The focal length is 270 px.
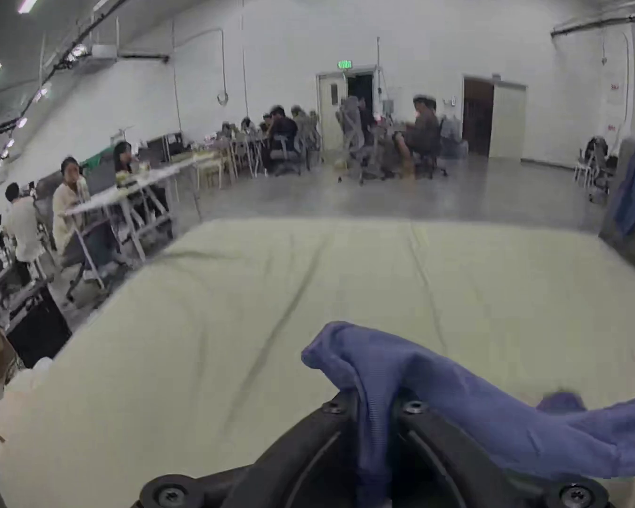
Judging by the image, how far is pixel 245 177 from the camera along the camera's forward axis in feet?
16.129

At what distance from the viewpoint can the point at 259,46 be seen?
18.603ft

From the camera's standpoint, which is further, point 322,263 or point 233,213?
point 233,213

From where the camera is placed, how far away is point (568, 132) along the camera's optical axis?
14.582 ft

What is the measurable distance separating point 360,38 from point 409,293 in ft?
22.688

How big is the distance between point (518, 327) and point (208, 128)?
8.480 m

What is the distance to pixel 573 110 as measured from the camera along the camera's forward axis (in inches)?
161.57

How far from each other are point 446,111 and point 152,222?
6.501 metres

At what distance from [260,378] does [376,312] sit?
295mm

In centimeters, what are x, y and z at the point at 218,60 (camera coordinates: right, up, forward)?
(-300.8, 533.7, 602.9)

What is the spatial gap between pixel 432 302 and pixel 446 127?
6260mm

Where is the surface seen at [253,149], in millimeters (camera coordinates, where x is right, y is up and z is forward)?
(-1250, 1941, 4765)

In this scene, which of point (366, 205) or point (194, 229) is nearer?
point (194, 229)

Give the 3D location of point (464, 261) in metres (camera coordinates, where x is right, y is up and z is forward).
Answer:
(0.446, -0.018, 0.735)

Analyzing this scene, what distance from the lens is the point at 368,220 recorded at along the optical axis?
3.549ft

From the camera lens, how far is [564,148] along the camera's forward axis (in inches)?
184.52

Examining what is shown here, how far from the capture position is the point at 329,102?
6069mm

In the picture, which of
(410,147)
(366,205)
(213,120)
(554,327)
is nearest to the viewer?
(554,327)

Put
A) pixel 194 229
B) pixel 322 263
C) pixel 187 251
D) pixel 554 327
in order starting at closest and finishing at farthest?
pixel 554 327 < pixel 322 263 < pixel 187 251 < pixel 194 229

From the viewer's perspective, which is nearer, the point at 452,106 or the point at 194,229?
the point at 194,229

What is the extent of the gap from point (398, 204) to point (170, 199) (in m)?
2.218

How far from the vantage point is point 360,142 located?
11.037ft

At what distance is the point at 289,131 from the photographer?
169.27 inches
